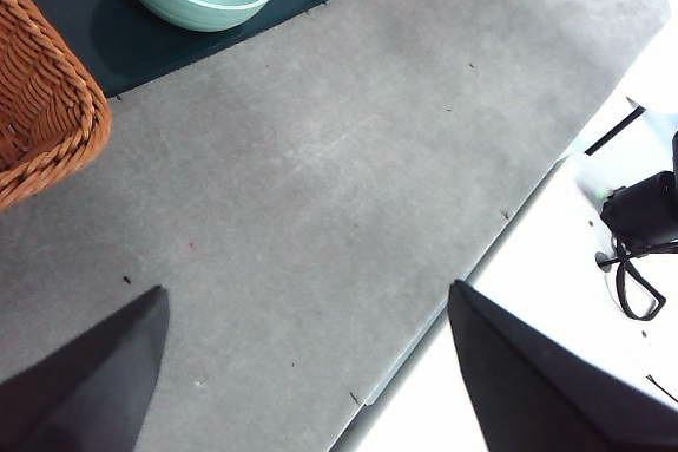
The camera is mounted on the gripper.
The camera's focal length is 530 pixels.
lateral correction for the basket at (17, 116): left: 16.9 cm
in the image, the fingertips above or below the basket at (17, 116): below
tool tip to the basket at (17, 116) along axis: 19.4 cm
